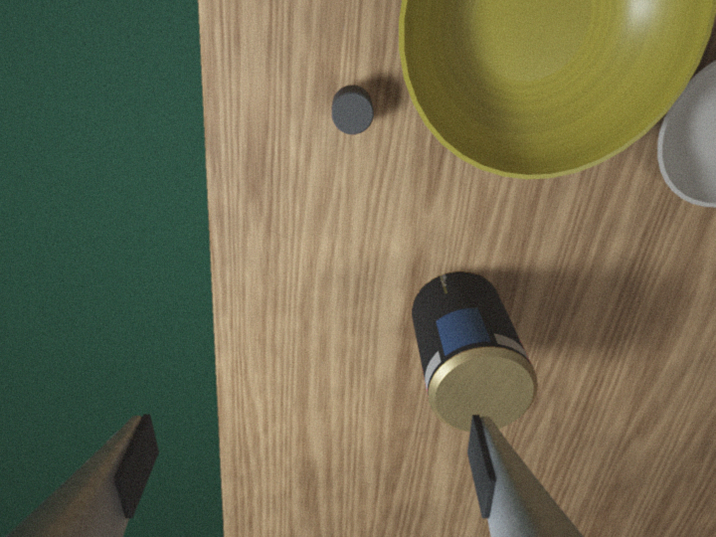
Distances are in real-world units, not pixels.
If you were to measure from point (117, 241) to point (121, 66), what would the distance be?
0.410 metres

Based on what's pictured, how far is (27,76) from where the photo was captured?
116.3 cm

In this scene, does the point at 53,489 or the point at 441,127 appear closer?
the point at 441,127

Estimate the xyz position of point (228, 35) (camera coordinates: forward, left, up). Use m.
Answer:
(0.365, 0.085, 0.152)

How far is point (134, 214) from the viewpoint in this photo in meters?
1.316

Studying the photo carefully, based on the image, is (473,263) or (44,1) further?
(44,1)

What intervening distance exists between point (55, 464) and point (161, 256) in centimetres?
83.1

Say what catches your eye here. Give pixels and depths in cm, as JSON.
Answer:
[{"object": "bowl", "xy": [547, 76], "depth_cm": 37.9}, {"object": "cylinder", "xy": [352, 109], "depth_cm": 36.5}, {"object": "can", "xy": [470, 352], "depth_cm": 36.1}]

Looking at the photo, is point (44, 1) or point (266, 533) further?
point (44, 1)

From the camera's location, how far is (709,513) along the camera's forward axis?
1.993ft

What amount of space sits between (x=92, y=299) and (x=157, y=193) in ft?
1.164

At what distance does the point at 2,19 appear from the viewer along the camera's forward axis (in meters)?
1.111

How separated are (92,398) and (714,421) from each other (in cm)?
152.1

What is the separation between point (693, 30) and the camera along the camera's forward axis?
1.089 feet

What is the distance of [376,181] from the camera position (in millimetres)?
416

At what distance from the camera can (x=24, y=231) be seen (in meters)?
1.329

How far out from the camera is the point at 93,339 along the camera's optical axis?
1483 millimetres

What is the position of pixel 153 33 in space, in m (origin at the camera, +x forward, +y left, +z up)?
(1.130, 0.412, 0.474)
